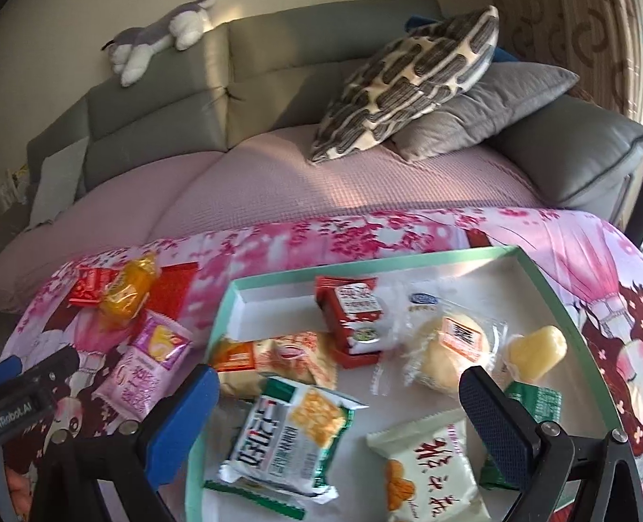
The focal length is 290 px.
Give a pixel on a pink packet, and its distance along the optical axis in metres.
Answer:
(146, 364), 0.198 metres

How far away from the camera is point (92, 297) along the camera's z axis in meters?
0.294

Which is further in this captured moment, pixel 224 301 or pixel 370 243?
pixel 370 243

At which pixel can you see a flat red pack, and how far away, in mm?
(174,296), 299 mm

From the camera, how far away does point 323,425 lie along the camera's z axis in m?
0.135

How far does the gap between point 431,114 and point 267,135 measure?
0.519 meters

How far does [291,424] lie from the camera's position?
136 millimetres

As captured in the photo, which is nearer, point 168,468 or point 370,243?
point 168,468

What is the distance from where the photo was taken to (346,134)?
0.471 metres

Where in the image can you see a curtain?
[580, 21]

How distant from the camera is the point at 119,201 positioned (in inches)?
26.23

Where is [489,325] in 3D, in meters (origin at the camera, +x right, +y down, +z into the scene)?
(0.115, 0.043, 0.170)

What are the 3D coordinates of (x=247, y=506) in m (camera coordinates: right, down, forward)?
(-0.053, 0.161, 0.135)

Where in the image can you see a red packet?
(90, 290)

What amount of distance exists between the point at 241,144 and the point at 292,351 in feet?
2.643

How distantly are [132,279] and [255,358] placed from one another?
0.213m

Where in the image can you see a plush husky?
(163, 31)

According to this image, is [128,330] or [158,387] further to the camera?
[128,330]

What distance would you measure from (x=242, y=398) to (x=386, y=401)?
103 millimetres

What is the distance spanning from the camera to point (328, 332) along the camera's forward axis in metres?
0.219

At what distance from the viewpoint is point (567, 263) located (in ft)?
0.814

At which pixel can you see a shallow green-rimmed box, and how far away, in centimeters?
(388,266), 26.0 centimeters

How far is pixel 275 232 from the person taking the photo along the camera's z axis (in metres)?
0.366
